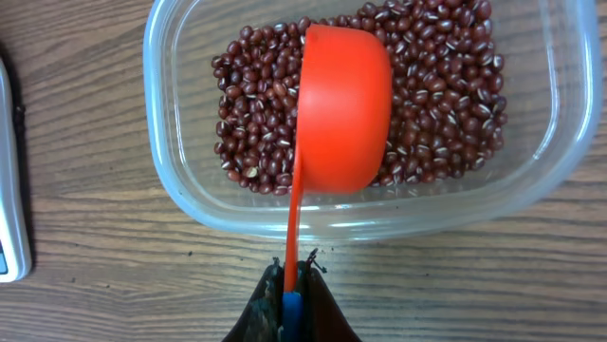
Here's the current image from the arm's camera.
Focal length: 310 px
### Can you tell how far the surface at (380, 261) is from the camera?
Maybe 0.177m.

### quick check: the surface at (45, 178) or the surface at (579, 143) closer to cam?
Looks like the surface at (579, 143).

### Quick one: depth of the surface at (118, 191)?
The depth is 0.224m.

### How far is the surface at (380, 261) to the surface at (118, 191)?
Around 0.189m.

